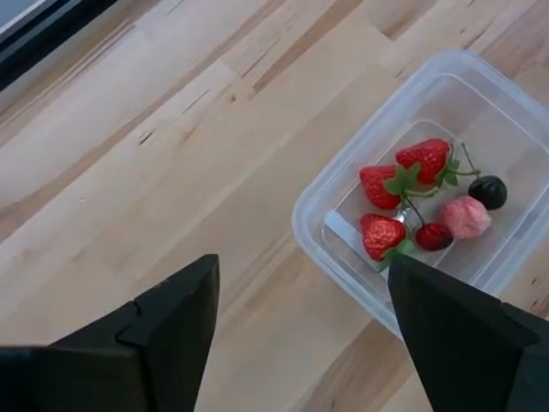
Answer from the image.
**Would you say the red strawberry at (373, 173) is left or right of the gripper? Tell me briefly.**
Right, judging by the image.

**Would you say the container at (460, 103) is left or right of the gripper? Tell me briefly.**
Right, judging by the image.

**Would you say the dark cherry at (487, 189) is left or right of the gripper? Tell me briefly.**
Right, judging by the image.

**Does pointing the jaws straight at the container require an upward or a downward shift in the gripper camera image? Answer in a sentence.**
It has to go up to point at the container.

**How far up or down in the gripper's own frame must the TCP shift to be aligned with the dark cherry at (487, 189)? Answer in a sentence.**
The gripper's vertical error to the dark cherry at (487, 189), expressed in its own frame, is 2.0 centimetres down.

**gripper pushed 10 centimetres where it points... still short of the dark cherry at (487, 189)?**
Yes.

